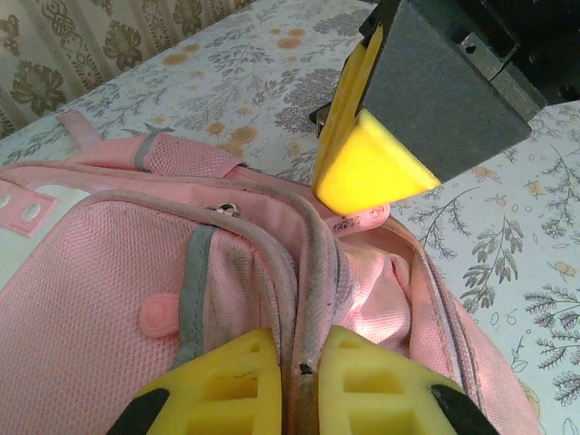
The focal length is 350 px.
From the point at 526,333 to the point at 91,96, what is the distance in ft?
1.874

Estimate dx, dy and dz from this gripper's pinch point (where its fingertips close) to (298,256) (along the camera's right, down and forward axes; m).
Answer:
(0.000, -0.024, 0.004)

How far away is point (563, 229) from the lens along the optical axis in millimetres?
295

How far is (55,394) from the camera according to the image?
0.115 meters

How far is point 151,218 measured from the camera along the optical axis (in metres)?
0.135

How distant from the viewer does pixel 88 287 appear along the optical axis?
13.1 centimetres

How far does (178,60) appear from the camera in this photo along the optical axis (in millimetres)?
549

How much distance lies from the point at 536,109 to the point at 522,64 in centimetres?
1.5

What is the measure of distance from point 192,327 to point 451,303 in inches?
3.30

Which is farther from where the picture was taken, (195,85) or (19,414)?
(195,85)

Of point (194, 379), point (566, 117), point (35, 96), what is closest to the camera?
point (194, 379)

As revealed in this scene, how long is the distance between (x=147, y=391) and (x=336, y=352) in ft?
0.124

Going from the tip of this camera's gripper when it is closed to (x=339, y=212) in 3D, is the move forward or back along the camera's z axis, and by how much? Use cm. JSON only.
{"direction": "forward", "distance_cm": 3.6}

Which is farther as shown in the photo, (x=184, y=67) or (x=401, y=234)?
(x=184, y=67)

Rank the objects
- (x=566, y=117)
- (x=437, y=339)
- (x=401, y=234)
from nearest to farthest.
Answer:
(x=437, y=339) → (x=401, y=234) → (x=566, y=117)

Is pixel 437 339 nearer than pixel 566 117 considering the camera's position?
Yes

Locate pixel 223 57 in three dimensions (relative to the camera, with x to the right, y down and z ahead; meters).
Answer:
(-0.108, -0.248, 0.543)

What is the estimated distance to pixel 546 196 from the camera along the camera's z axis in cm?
32.0

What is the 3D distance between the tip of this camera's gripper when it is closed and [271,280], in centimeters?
2.0

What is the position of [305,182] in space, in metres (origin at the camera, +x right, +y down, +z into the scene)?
(0.013, -0.035, 0.353)

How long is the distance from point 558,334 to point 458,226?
10.6cm

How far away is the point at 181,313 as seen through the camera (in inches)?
4.37

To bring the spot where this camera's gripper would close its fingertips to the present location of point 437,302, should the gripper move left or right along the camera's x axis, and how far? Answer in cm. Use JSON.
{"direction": "right", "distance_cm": 4.5}

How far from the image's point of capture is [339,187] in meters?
0.123

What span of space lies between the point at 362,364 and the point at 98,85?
605mm

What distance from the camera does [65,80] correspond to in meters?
0.496

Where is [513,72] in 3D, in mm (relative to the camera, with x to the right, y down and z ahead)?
(69, -46, 110)
